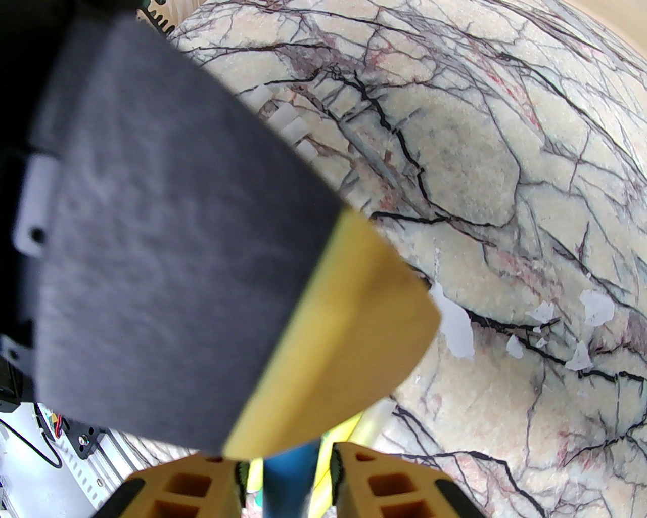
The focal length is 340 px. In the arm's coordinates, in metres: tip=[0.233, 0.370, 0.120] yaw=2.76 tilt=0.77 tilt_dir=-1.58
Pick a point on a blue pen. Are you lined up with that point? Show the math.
Blue pen: at (289, 486)
Where the gripper would land if lowered straight down: (299, 431)
Offset right in the picture: about 0.001 m
Offset up in the picture: about -0.015 m
Picture right, in the arm's axes = (cos(yaw), sin(yaw)) = (cos(2.76), sin(2.76)) = (-0.928, 0.372)
Picture up, in the arm's axes = (-sin(yaw), cos(yaw)) = (-0.372, -0.928)
Move = offset right * picture right + offset up * picture up = 0.001 * (-0.928, 0.372) + (-0.015) * (-0.372, -0.928) = (0.005, 0.014) m
Target = tip + move = (0.233, 0.370) + (0.005, 0.014) = (0.238, 0.384) m
Distance to move = sqrt(0.005^2 + 0.014^2) = 0.015 m
Lined up (within 0.02 m)? 0.015 < 0.02, so yes
